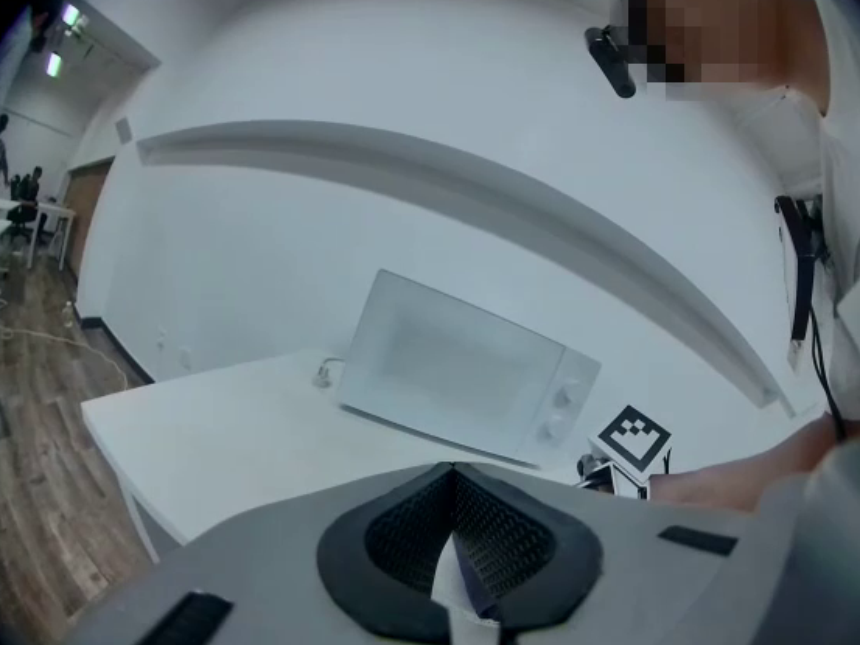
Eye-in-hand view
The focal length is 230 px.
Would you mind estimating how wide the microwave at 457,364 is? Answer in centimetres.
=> 25.1
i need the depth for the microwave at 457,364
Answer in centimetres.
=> 39.5
